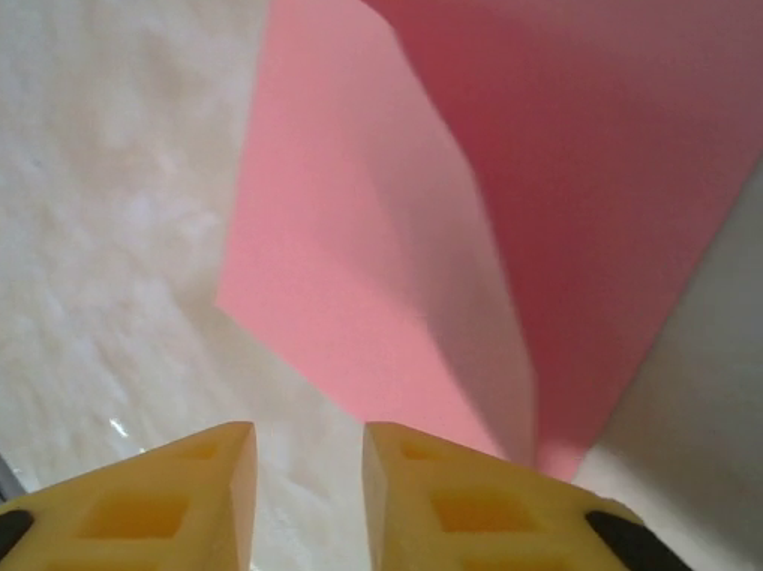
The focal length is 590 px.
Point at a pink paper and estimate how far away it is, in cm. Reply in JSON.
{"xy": [585, 17], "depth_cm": 8.6}
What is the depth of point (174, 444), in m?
0.082
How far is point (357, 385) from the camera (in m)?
0.128
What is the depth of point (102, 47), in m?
0.175
